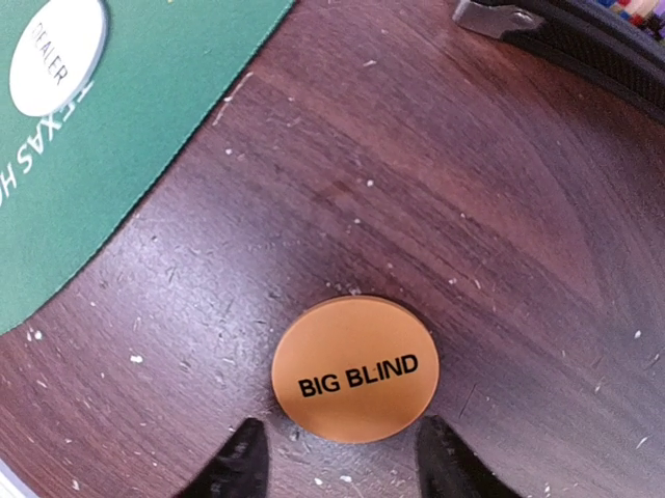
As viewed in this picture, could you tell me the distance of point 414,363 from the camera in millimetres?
92

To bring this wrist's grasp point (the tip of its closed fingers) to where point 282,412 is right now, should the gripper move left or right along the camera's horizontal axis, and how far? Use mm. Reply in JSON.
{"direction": "left", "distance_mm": 19}

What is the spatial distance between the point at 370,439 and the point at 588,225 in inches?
3.75

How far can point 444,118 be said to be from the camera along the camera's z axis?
0.295 ft

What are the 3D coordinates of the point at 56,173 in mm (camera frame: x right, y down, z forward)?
(-94, -24, 90)

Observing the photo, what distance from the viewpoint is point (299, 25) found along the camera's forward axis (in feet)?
0.28

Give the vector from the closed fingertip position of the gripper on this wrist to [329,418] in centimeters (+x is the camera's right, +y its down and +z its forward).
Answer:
(-0.4, -0.5, 0.1)

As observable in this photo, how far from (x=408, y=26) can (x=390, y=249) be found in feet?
0.21

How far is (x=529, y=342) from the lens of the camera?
0.323 feet

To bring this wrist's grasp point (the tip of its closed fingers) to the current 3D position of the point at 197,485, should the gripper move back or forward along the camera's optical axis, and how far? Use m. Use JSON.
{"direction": "back", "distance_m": 0.034}

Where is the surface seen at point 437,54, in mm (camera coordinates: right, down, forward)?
(28, -54, 87)

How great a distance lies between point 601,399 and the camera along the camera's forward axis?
0.334 ft

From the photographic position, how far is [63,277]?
0.309ft

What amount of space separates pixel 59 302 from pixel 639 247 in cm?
20.8

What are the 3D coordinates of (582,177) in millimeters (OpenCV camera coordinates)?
(77, -21, 91)

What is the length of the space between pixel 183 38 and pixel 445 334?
4.60 inches

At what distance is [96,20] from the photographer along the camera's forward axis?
8.1 centimetres

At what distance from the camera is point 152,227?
9.5 cm

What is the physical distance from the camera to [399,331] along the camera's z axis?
0.300 feet

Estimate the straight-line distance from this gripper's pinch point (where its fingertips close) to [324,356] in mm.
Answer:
26

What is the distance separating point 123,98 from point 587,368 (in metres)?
0.18

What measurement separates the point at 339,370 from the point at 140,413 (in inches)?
3.03
